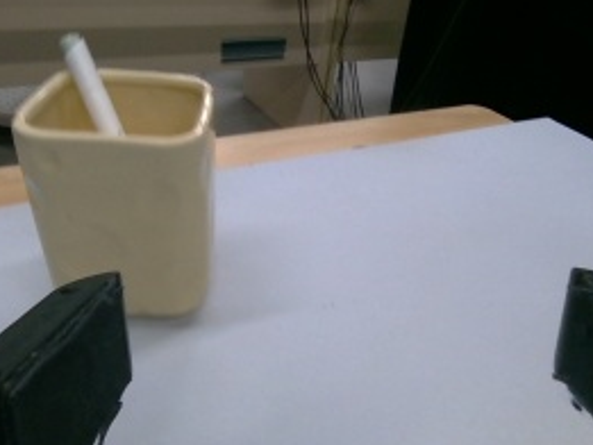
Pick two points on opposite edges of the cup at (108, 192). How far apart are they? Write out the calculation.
Physical size ~ 8.1 cm
Endpoints: (28, 192), (212, 192)
Size in the image = 212 - 28 = 184 px
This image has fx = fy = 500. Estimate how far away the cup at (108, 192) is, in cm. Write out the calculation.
Distance from the camera = focal length * physical size / size in the image = 500 * 8.1 / 184 = 22.0 cm
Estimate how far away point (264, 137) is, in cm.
51.6
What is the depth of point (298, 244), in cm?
34.7
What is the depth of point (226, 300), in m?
0.295
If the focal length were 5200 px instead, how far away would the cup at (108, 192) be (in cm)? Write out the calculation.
Distance from the camera = focal length * physical size / size in the image = 5200 * 8.1 / 184 = 228.9 cm
